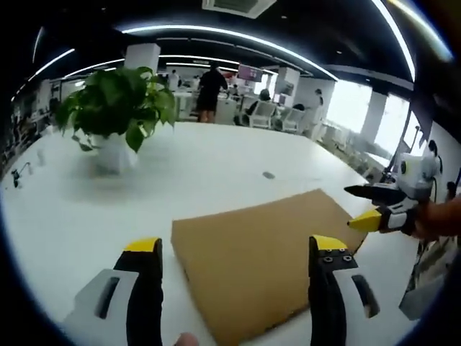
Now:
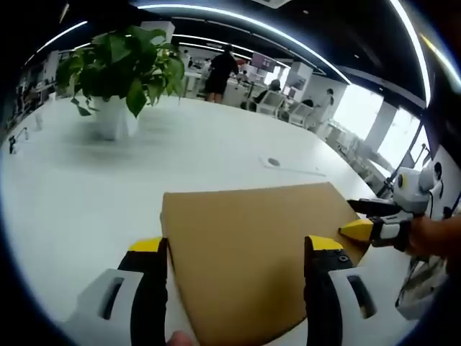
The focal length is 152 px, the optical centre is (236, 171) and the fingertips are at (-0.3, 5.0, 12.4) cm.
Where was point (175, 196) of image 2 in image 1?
[183, 222]
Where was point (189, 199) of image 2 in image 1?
[194, 224]
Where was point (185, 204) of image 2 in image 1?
[190, 229]
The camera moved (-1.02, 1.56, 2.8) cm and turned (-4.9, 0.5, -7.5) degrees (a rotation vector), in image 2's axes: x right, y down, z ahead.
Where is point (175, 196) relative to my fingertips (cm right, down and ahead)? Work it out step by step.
Same point in image 1: (183, 222)
Lens distortion: small
With the camera's turn undone = (183, 222) rotated by (4.9, -0.5, 7.5) degrees = (177, 201)
Parallax in y = 201 - 196 = 5 px, too small to triangulate
Depth by eye ≈ 13.9 cm
Right of the camera ≈ -6.0 cm
Down from the camera ≈ 2.4 cm
From the fingertips = (right, down, depth) - fingertips = (-6.0, 2.4, 13.9) - (-0.3, 5.0, 12.4) = (-5.7, -2.6, 1.5) cm
Is that point where the fingertips would close? no
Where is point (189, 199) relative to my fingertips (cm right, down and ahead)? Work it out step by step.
Same point in image 1: (194, 224)
Lens distortion: small
With the camera's turn undone = (194, 224) rotated by (4.9, -0.5, 7.5) degrees = (188, 204)
Parallax in y = 204 - 199 = 5 px, too small to triangulate
Depth by eye ≈ 14.2 cm
Right of the camera = (x - centre x) × depth / focal length = (189 - 236) × 14.2 / 152 = -4.4 cm
Down from the camera = (y - centre y) × depth / focal length = (199 - 171) × 14.2 / 152 = 2.6 cm
From the fingertips = (right, down, depth) - fingertips = (-4.4, 2.6, 14.2) - (-0.3, 5.0, 12.4) = (-4.1, -2.4, 1.8) cm
Is that point where the fingertips would close? no
